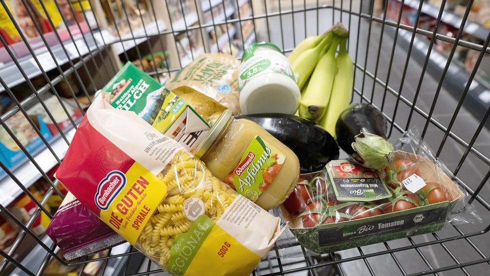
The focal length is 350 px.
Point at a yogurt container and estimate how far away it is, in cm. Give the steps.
Position in the image: (267, 81)
Endpoints: (254, 43), (277, 112)
Apparent span = √((277 − 254)² + (112 − 43)²) = 73 px
Real span ≈ 11.4 cm
Depth = focal length × real span ÷ apparent span = 350 × 11.4 ÷ 73 = 54.7 cm
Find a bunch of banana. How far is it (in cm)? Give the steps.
Position in the image: (323, 76)
Endpoints: (323, 127), (325, 32)
Apparent span = √((325 − 323)² + (127 − 32)²) = 95 px
Real span ≈ 18.2 cm
Depth = focal length × real span ÷ apparent span = 350 × 18.2 ÷ 95 = 67.1 cm
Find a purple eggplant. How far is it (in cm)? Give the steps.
Position in the image: (359, 125)
Endpoints: (338, 143), (379, 110)
Apparent span = √((379 − 338)² + (143 − 110)²) = 53 px
Real span ≈ 7.8 cm
Depth = focal length × real span ÷ apparent span = 350 × 7.8 ÷ 53 = 51.5 cm
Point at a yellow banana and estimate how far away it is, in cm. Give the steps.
Position in the image: (339, 89)
Endpoints: (330, 133), (346, 38)
Apparent span = √((346 − 330)² + (133 − 38)²) = 96 px
Real span ≈ 18.1 cm
Depth = focal length × real span ÷ apparent span = 350 × 18.1 ÷ 96 = 66.0 cm
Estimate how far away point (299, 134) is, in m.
0.49
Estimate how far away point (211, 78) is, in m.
0.64
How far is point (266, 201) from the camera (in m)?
0.42
